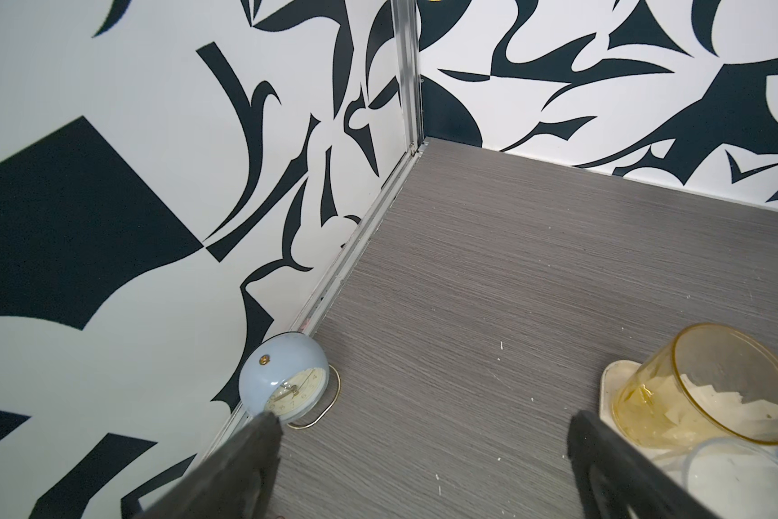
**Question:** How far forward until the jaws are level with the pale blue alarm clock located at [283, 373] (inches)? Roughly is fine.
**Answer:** 6 inches

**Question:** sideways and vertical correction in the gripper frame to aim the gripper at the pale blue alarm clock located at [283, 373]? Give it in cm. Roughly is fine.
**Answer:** left 13 centimeters; down 14 centimeters

